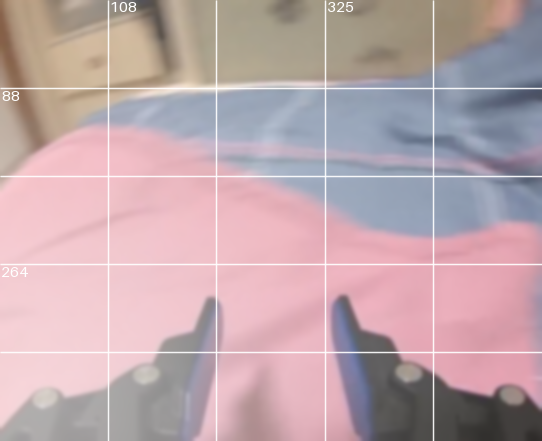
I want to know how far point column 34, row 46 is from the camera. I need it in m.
0.897
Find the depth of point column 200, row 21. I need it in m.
0.806
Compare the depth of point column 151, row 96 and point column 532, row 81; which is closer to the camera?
point column 532, row 81
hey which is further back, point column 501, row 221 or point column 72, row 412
point column 501, row 221
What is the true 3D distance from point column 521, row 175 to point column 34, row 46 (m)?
1.361
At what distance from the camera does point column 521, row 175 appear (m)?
0.396
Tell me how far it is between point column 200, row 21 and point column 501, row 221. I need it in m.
0.824
